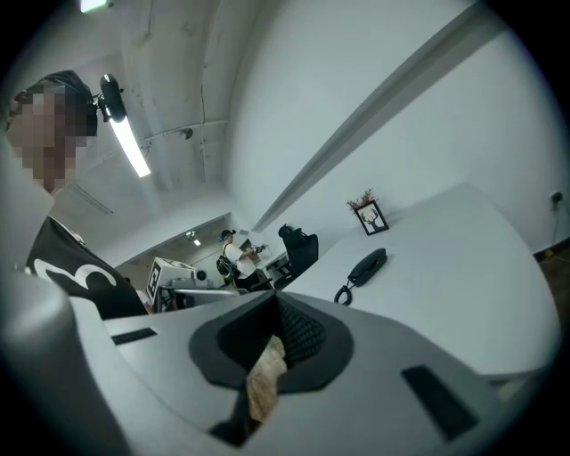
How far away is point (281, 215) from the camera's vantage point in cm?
199.9

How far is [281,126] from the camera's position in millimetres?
1097

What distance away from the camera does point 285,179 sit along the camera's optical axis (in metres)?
1.394

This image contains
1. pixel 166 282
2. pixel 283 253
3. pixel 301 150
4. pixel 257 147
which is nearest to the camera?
pixel 166 282

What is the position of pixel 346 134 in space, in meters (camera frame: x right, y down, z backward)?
(0.469, -0.686, -0.837)

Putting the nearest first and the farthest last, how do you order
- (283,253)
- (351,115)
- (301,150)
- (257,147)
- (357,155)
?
(351,115) → (357,155) → (301,150) → (257,147) → (283,253)

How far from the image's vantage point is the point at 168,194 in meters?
2.359

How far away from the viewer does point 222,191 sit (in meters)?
2.945

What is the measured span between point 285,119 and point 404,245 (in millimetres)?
1287

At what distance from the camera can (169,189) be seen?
7.859ft

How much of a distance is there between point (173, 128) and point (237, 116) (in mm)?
917

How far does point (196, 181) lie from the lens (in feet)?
9.001

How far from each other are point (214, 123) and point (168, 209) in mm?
1929

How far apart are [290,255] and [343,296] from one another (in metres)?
1.078

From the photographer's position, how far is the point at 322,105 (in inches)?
29.35

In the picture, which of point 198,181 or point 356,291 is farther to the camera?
point 198,181

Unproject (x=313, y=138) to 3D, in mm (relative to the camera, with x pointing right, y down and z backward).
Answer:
(235, -685, -932)

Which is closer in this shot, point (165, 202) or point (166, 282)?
point (166, 282)

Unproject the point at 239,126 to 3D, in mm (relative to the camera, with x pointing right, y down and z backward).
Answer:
(-620, -1377, -1573)

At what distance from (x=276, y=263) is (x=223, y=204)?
1822 millimetres

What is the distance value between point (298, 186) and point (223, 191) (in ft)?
7.238

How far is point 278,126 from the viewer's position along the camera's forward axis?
1124mm

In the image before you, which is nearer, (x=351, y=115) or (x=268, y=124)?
(x=351, y=115)
